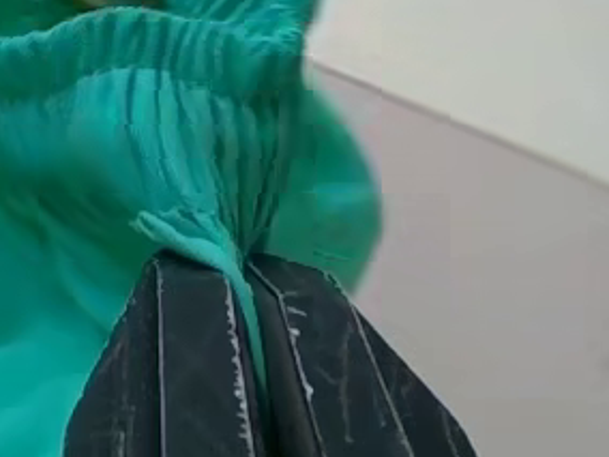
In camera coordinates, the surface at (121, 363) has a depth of 68 millimeters.
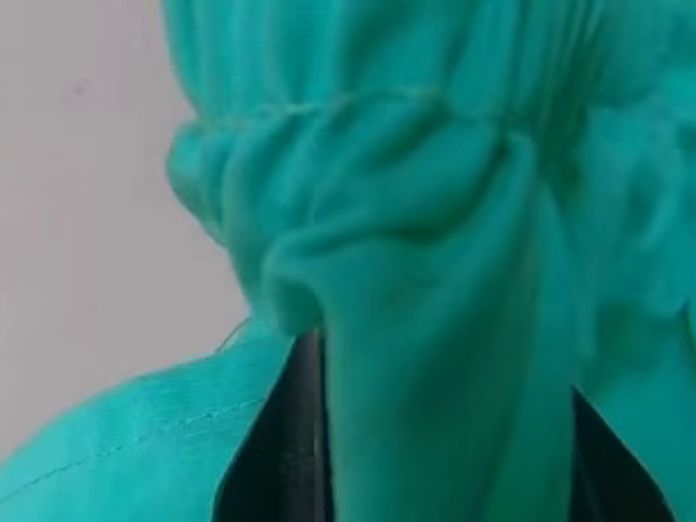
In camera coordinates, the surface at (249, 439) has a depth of 69 millimeters.
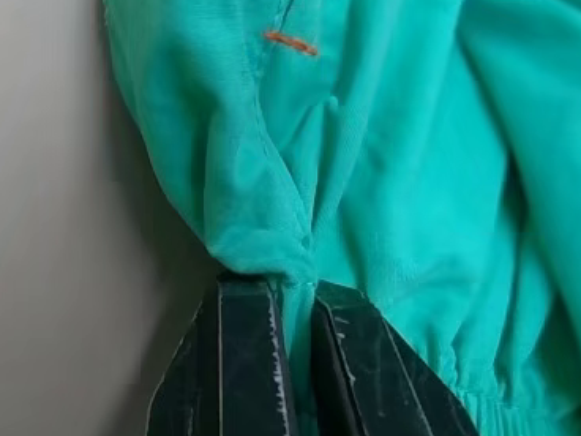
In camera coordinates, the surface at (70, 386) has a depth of 90 millimeters.
